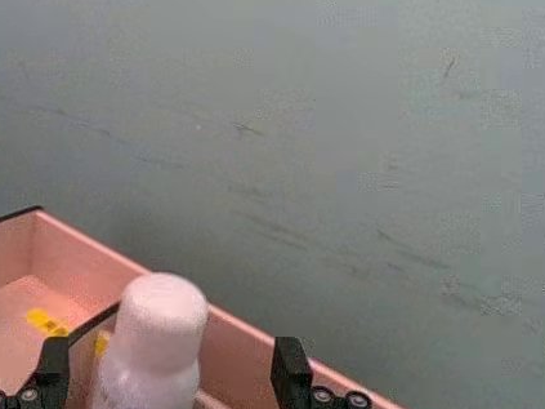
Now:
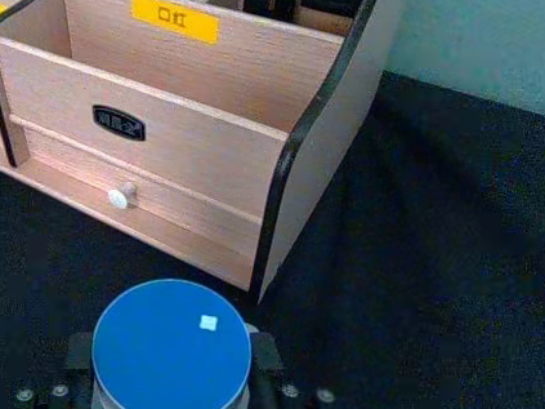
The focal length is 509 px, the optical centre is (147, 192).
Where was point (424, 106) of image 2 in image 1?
out of view
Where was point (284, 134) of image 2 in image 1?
out of view
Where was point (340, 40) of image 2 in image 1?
out of view
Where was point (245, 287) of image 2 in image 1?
out of view
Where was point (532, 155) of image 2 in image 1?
out of view
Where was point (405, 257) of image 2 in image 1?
out of view
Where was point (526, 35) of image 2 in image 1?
out of view
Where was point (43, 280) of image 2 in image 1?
out of view
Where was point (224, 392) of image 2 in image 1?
out of view
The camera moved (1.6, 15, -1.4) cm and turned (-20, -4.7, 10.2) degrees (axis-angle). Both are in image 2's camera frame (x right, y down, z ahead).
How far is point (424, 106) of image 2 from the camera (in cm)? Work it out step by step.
Match in image 1: out of view, so can't triangulate
Estimated depth ≈ 35.0 cm
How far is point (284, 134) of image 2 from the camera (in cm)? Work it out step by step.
Match in image 1: out of view, so can't triangulate
Estimated depth ≈ 19.5 cm
